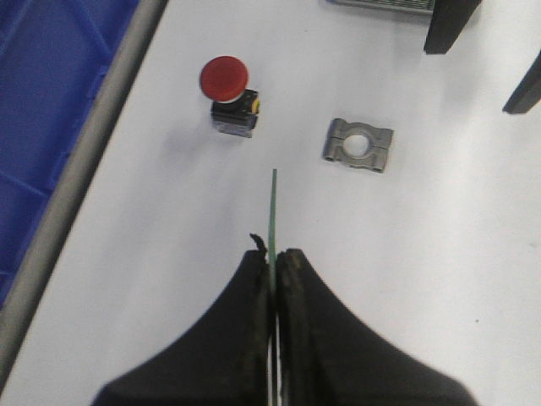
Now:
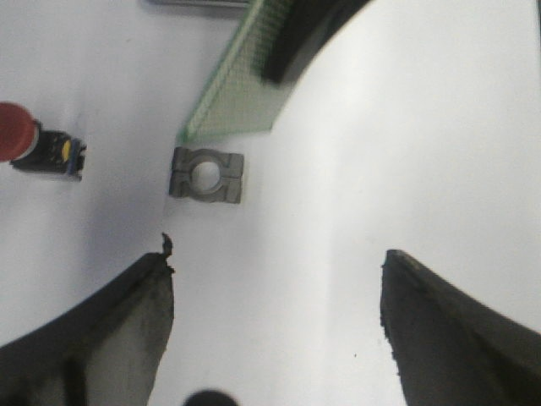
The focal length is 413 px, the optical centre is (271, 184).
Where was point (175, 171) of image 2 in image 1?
[332, 137]
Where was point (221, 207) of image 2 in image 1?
[366, 173]
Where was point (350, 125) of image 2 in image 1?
[495, 120]
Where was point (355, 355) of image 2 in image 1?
[479, 322]
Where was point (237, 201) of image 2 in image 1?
[382, 169]
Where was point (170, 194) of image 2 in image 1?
[324, 156]
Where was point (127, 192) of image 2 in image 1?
[288, 150]
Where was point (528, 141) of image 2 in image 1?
out of view
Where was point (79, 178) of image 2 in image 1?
[250, 135]
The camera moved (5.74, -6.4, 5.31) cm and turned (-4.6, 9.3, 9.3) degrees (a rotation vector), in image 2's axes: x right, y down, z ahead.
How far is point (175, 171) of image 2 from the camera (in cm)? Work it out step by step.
Match in image 1: (332, 137)
Lens distortion: small
Without the rotation = (332, 137) rotated by (4.6, -9.3, -9.3) degrees = (254, 100)
Parallax in x = 254 - 175 = 79 px
Pixels from centre = 254 - 271 = -17 px
Depth = (focal length × move right - pixels from centre × move ahead) / parallax = (413 × 5.74 - (-17) × 5.31) / 79 = (2370.62 - (-90.27)) / 79 = 2460.89 / 79 = 31.2 cm
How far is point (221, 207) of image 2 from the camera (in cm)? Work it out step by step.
Match in image 1: (366, 173)
Lens distortion: small
Without the rotation = (366, 173) rotated by (4.6, -9.3, -9.3) degrees = (292, 131)
Parallax in y = 131 - 207 = -76 px
Pixels from centre = 131 - 184 = -53 px
Depth = (focal length × move down - pixels from centre × move ahead) / parallax = (413 × (-6.4) - (-53) × 5.31) / (-76) = (-2643.2 - (-281.43)) / (-76) = -2361.77 / (-76) = 31.1 cm
